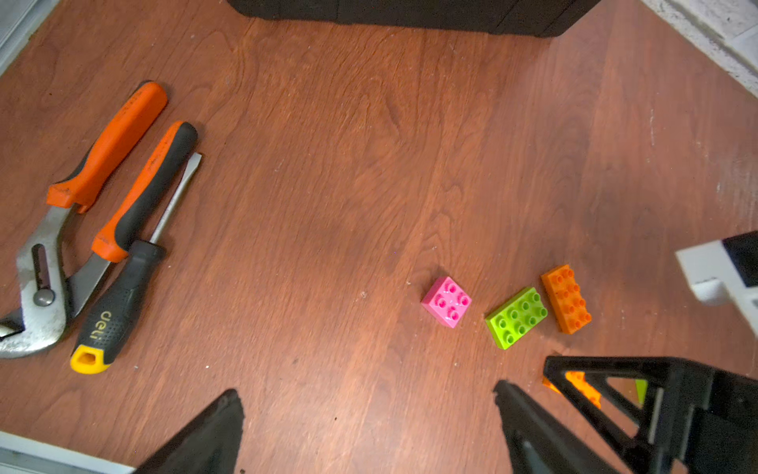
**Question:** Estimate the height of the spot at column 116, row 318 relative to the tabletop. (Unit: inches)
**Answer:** It's 0.9 inches up.

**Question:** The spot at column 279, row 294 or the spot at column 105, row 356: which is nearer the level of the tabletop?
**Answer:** The spot at column 279, row 294 is lower.

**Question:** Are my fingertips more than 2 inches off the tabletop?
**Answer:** Yes

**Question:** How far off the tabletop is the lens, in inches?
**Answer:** The camera is at 9.6 inches.

